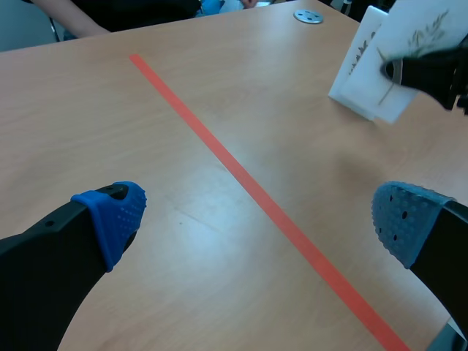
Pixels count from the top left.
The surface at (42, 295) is 21.0 cm above the work surface.
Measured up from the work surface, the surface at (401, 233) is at 20.5 cm.
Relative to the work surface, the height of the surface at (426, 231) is 21.5 cm.
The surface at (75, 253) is 20.7 cm above the work surface.
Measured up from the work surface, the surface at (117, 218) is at 19.8 cm.
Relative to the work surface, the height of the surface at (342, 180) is 0.0 cm.
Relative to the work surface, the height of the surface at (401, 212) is 20.9 cm.
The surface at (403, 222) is 20.8 cm above the work surface.
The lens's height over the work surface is 28.6 cm.
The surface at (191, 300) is 0.0 cm above the work surface.
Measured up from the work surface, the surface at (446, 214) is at 22.4 cm.
